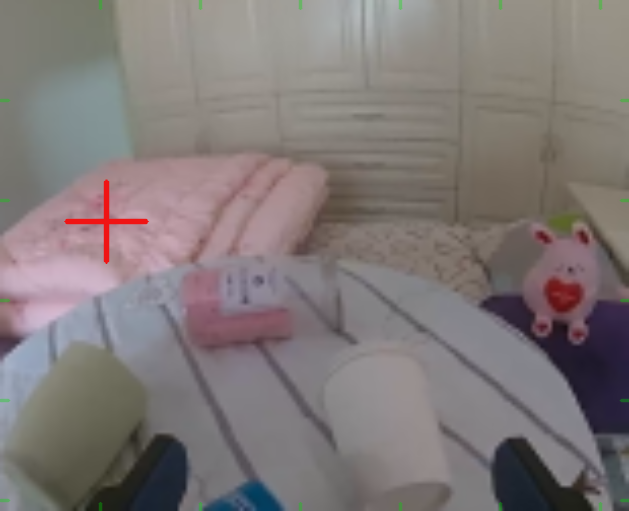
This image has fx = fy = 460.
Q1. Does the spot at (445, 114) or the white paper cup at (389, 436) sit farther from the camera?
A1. It would be the spot at (445, 114).

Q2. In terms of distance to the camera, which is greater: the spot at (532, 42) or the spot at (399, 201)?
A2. Farther: the spot at (399, 201)

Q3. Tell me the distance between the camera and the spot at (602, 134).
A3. Roughly 163 cm.

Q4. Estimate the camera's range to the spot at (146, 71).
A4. The depth is 200 cm.

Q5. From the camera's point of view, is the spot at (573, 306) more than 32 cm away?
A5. yes

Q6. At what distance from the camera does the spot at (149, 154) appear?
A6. That's 219 cm.

